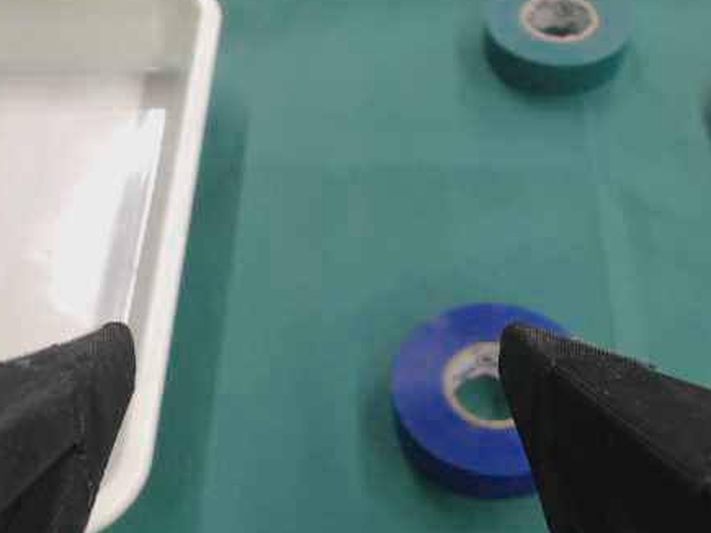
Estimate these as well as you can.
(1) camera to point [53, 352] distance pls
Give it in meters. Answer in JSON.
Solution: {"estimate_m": 0.141}
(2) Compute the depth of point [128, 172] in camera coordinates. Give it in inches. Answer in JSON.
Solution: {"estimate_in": 18.9}
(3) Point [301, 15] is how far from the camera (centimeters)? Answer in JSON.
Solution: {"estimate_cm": 55.3}
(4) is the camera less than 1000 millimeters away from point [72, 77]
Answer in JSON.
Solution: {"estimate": true}
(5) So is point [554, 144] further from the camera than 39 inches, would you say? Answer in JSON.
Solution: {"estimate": false}
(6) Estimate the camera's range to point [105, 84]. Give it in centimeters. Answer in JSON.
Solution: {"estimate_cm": 51.9}
